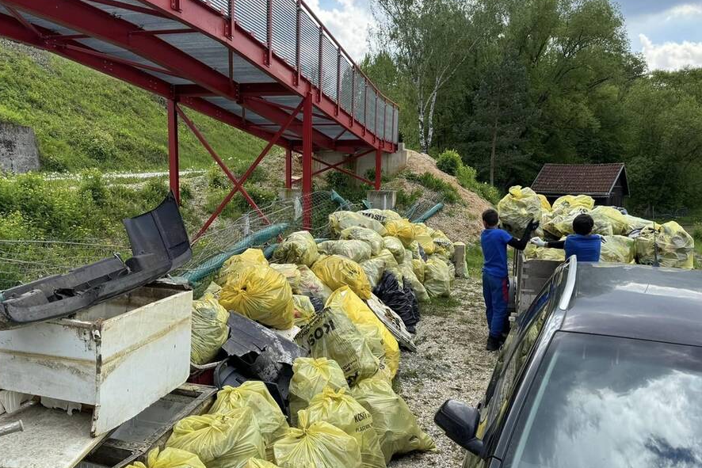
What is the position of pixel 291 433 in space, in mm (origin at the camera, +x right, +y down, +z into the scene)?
(-334, 1109, 2812)

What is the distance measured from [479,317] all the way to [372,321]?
3031mm

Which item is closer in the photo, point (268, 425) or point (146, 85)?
point (268, 425)

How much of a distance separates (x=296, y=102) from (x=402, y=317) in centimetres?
513

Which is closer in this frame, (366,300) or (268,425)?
(268,425)

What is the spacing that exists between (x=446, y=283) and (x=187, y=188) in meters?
8.23

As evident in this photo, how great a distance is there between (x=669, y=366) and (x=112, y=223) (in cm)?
1104

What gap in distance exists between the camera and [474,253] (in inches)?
519

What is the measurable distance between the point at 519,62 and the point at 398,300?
89.3 ft

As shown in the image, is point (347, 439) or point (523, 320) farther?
point (523, 320)

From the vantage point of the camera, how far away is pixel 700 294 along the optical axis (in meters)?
2.46

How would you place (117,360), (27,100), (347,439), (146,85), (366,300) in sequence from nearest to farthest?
(117,360)
(347,439)
(366,300)
(146,85)
(27,100)

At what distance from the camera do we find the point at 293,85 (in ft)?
27.9

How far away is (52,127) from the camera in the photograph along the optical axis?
2060cm

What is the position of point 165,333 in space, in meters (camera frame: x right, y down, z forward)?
(-1.01, 0.54, 2.74)

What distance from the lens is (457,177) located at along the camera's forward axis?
18471mm

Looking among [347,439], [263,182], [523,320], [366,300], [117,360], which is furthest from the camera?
[263,182]

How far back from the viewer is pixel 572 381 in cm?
198

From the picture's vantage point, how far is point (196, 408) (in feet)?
9.63

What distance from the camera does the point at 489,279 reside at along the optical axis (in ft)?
20.3

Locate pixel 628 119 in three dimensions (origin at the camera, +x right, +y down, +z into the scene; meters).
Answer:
(20.94, -8.65, 39.93)

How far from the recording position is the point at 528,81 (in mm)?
30842

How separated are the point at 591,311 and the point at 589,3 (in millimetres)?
38666
